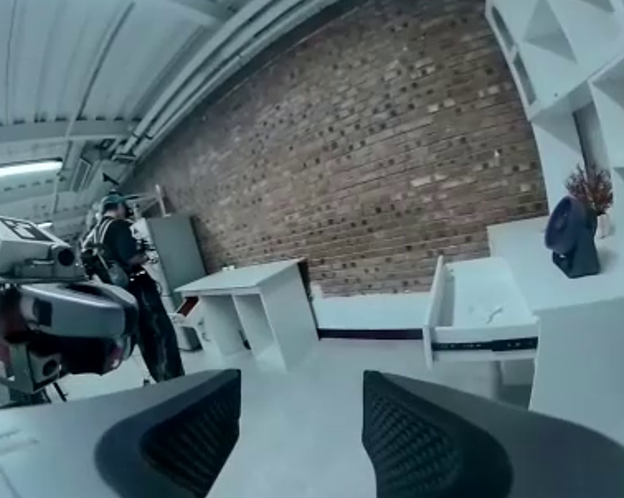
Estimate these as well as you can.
Input: Looking at this photo, is the drawer near (486, 312) or the spot at (99, 89) farther from where the picture was taken?
Output: the spot at (99, 89)
Input: How far is the spot at (520, 267) from where the picture was taken? (Unit: m)
Output: 0.65 meters
Input: Which has the larger depth value, the spot at (301, 350) or the spot at (357, 104)?
Output: the spot at (301, 350)
Input: Camera distance of the spot at (222, 264)? (Unit: m)
Output: 2.69 meters
Input: please estimate depth for the spot at (212, 164)
(Unit: m)
Output: 2.39 meters
